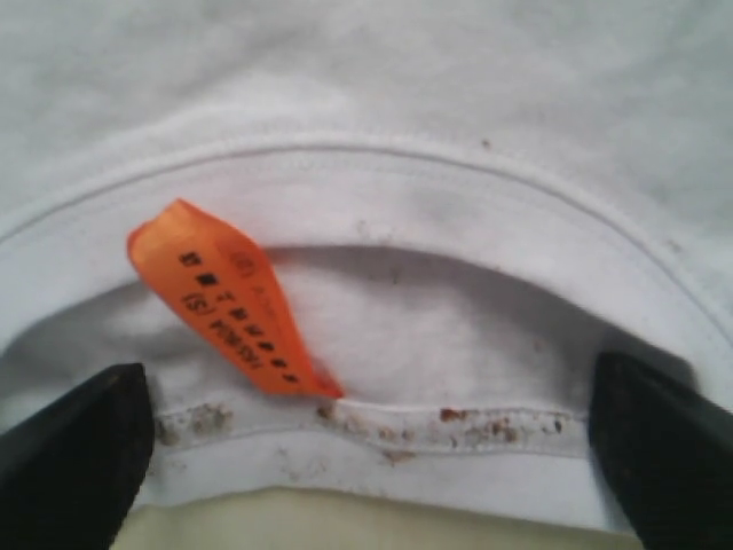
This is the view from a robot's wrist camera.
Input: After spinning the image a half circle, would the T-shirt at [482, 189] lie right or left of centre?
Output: left
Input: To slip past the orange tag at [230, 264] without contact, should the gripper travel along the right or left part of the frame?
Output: right
